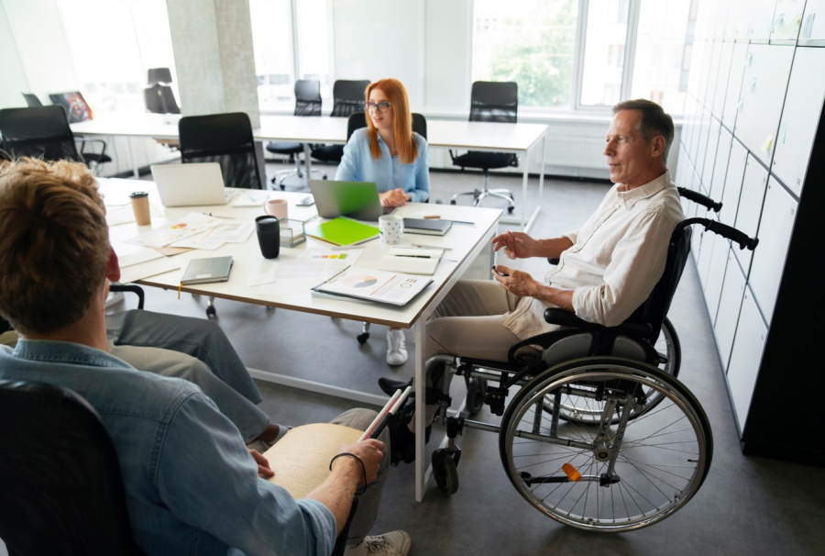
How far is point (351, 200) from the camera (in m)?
2.484
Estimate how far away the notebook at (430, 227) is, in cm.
242.2
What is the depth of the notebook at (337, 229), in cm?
240.0
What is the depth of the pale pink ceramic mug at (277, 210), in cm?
253.7
